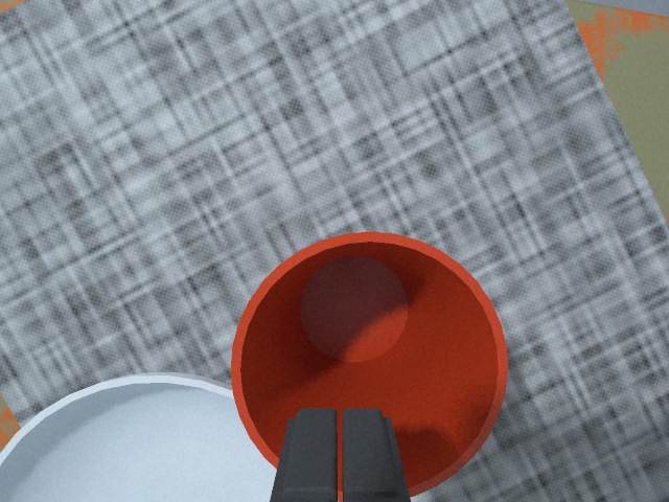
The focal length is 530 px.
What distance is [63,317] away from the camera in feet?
0.86

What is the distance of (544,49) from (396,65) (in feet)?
0.23

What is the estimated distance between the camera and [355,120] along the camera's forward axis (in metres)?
0.26

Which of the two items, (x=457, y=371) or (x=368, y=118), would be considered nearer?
(x=457, y=371)

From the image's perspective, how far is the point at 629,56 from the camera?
0.843ft

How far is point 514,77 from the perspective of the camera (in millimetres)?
257

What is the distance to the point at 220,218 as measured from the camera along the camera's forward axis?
0.26 meters

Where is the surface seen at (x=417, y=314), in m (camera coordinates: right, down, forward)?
(0.038, 0.029, 0.244)

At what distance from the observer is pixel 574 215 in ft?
0.86

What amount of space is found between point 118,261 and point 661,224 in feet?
0.88

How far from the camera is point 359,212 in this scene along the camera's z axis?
0.856ft

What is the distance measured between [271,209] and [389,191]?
5.9 centimetres

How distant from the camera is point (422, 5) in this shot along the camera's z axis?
0.832ft

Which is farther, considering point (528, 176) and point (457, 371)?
point (528, 176)

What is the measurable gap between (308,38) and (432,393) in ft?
0.56

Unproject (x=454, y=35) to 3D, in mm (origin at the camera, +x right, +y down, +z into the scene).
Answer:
(58, -104, 255)

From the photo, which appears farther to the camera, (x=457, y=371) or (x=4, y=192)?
(x=4, y=192)
